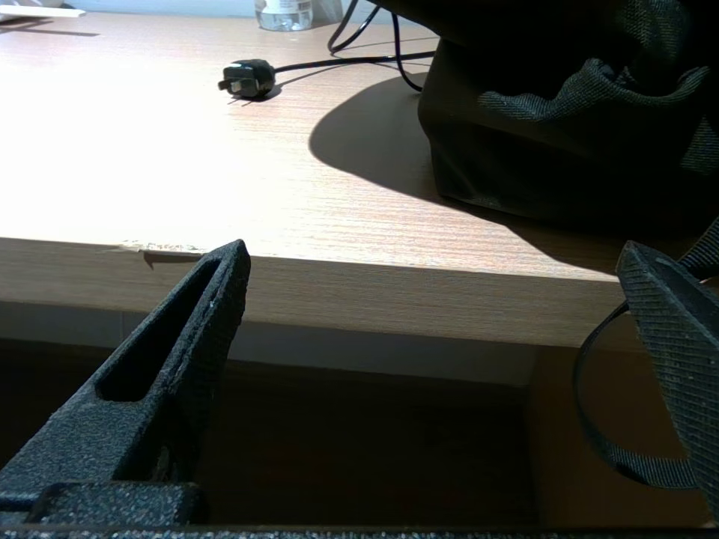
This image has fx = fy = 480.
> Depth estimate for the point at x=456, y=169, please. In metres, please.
around 0.229 m
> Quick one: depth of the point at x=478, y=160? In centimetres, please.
around 21.5 cm
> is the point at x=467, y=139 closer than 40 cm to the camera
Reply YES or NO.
YES
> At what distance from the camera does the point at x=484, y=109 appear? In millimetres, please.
around 191 mm
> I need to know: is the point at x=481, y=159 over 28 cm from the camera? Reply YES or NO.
NO
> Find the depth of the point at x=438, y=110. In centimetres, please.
around 21.4 cm
